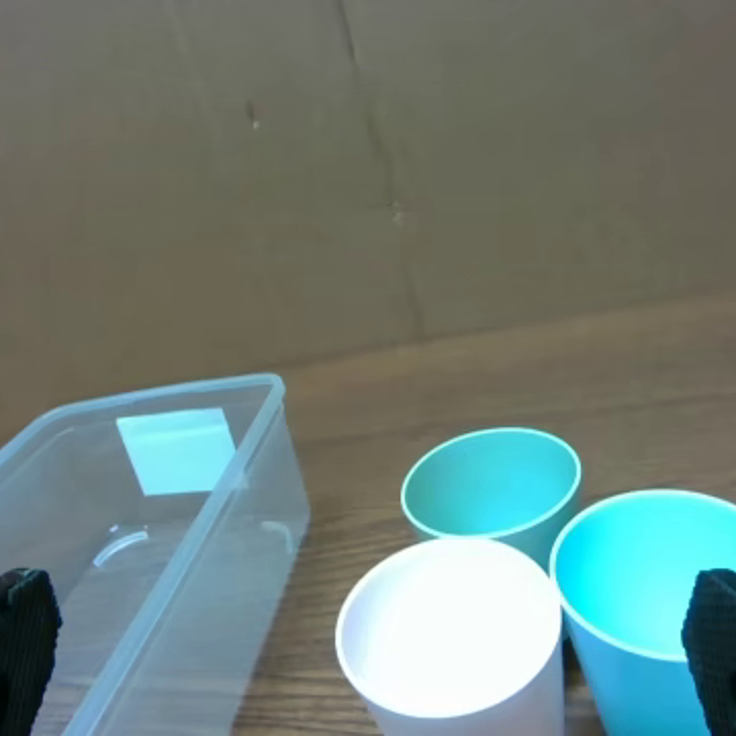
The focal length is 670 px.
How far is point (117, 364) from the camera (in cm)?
72.1
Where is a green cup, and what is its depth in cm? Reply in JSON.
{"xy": [493, 487], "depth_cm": 32.7}
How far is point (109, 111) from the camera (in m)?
0.60
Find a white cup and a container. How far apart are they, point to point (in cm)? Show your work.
White cup: pixel (452, 616), depth ≈ 23.6 cm
Container: pixel (144, 499), depth ≈ 46.8 cm
Gap in the image plane ≈ 18.6 cm
Depth gap = 46.8 - 23.6 = 23.2 cm
Distance = √(gap in the image plane² + depth gap²) = √(18.6² + 23.2²) = 29.7 cm
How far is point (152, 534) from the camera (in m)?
0.47
